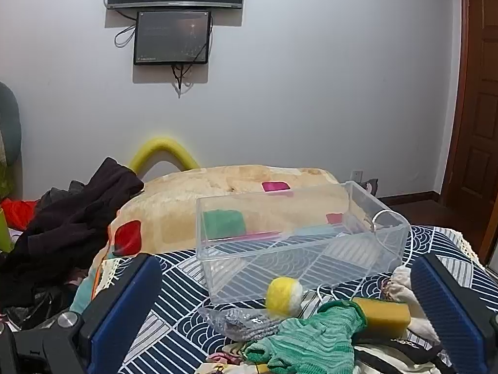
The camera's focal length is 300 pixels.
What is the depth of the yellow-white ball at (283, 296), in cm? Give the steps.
Real size ≈ 3.8 cm
Endpoints: (266, 294), (302, 300)
Size in pixels = √((302 - 266)² + (300 - 294)²) = 36 px
Distance from the camera = focal length × real size / size in pixels = 300 × 3.8 / 36 = 31.7 cm
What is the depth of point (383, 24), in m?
1.773
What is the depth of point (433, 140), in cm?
222.7
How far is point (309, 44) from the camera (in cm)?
165.8
